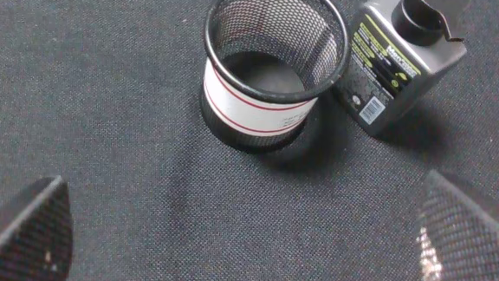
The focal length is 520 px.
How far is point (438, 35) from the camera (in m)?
0.306
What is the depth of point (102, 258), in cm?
33.7
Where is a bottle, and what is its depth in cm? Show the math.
Pixel: (407, 42)
Opposite edges: (364, 3), (438, 80)
Span in pixels = √((438 − 364)² + (80 − 3)²) = 107 px
Real span ≈ 6.4 cm
Distance = focal length × real span ÷ span in pixels = 520 × 6.4 ÷ 107 = 31.1 cm
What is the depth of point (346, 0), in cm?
44.9
